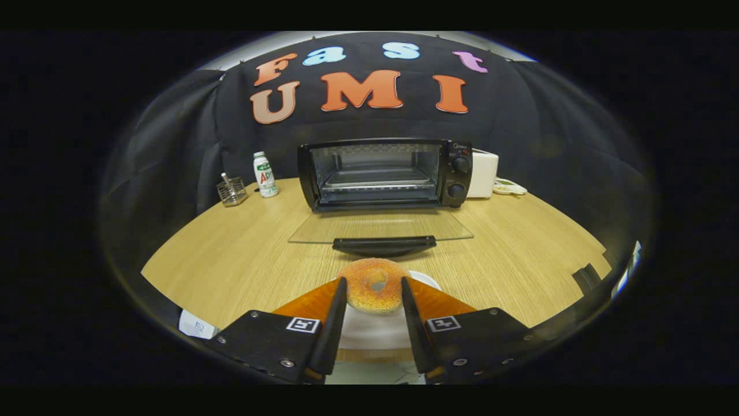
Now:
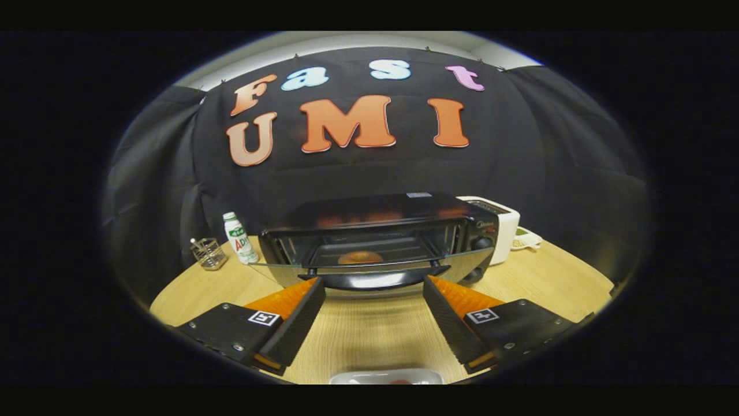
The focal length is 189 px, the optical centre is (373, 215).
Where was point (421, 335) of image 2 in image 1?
[413, 232]
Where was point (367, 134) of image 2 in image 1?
[378, 98]
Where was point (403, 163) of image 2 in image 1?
[409, 122]
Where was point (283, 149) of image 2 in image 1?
[303, 109]
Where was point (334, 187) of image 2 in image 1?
[348, 140]
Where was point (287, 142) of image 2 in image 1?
[307, 103]
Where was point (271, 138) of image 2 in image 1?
[294, 101]
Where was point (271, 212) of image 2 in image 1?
[289, 163]
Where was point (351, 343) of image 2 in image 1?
[357, 236]
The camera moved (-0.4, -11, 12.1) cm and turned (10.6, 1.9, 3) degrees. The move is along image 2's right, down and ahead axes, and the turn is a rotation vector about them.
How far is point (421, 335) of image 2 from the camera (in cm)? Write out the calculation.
In image 1: (413, 232)
Lens distortion: too large to triangulate
Depth by eye: about 22.4 cm
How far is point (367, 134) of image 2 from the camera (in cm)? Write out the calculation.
In image 1: (378, 98)
Lens distortion: too large to triangulate
Depth by eye: about 69.3 cm
